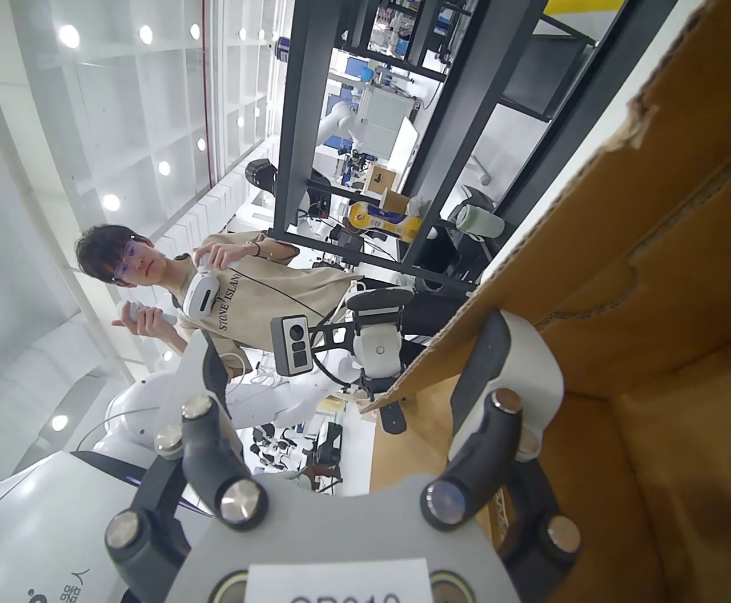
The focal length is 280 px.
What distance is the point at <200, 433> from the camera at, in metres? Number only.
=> 0.073
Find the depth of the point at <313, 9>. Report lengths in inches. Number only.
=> 16.7
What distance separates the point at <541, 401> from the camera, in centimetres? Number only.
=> 7.3
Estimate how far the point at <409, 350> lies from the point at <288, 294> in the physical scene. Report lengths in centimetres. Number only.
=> 64.9
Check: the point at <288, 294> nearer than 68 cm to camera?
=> Nope.
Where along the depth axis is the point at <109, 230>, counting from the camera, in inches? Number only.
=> 31.9
